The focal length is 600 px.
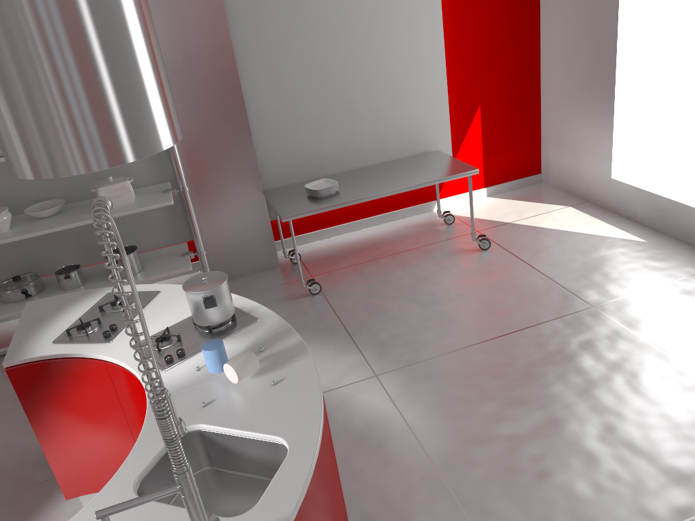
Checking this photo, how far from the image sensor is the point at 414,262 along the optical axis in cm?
483

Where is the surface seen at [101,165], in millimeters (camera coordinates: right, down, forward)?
(-846, -326, 2070)

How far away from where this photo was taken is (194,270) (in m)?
5.26

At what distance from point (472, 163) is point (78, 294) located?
386 cm

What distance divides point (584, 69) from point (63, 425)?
4.63 meters

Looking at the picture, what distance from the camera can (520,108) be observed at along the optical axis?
5674mm

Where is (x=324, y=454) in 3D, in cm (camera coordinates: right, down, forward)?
(-7, 61, 189)

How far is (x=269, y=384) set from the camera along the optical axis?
212 centimetres

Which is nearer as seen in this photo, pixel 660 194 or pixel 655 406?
pixel 655 406

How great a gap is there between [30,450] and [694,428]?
3.47 metres

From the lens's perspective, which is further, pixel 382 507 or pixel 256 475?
pixel 382 507

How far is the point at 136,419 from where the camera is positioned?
2552mm

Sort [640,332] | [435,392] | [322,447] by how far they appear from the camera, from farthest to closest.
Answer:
[640,332]
[435,392]
[322,447]

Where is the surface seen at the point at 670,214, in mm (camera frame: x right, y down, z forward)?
(2427, -345, 4527)

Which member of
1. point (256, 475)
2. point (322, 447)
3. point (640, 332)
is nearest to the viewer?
point (322, 447)

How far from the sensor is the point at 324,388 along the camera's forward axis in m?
3.50

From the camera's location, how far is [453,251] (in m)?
4.90

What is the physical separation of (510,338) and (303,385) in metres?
1.97

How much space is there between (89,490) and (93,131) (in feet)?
5.84

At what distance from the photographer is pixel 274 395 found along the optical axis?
6.76 ft

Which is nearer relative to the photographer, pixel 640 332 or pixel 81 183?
pixel 640 332

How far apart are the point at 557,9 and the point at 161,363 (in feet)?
14.9

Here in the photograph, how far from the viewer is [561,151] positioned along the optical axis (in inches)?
221
